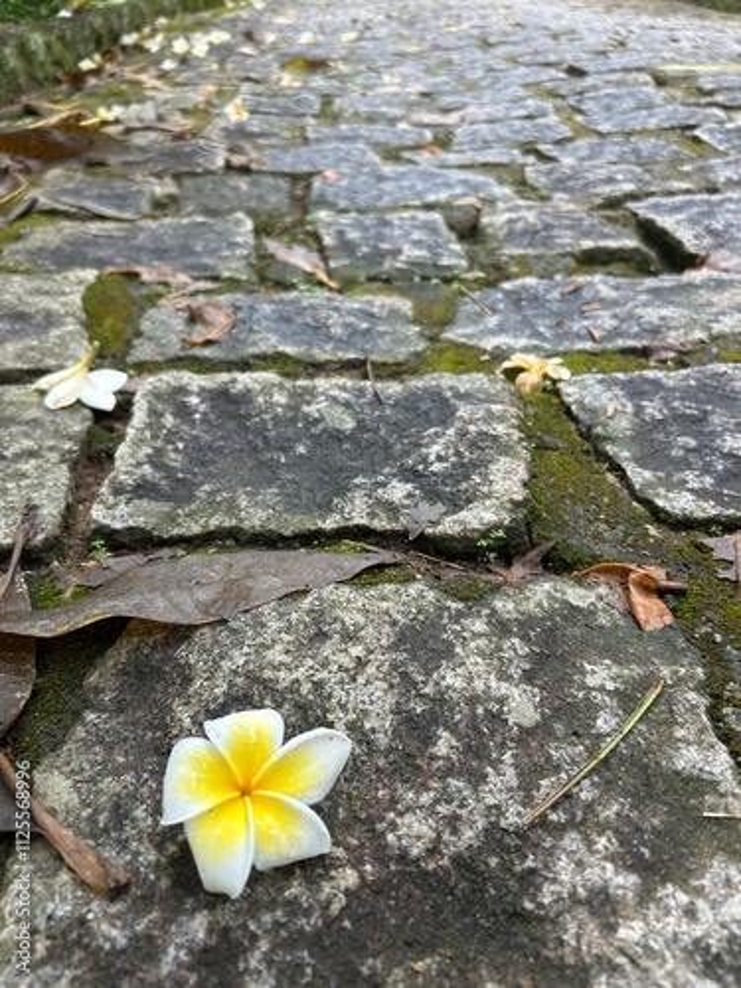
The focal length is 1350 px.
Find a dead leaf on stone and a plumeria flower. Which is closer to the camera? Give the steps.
Dead leaf on stone: at (639, 589), depth ≈ 55.1 cm
Plumeria flower: at (251, 795), depth ≈ 46.0 cm
Compare the depths: 46.0 < 55.1
Closer: plumeria flower
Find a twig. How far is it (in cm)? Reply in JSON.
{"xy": [599, 753], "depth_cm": 47.9}
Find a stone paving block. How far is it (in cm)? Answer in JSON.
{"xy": [315, 459], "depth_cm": 63.9}
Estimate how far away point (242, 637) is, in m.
0.520
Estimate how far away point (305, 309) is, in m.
0.807
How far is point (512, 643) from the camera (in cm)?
52.2
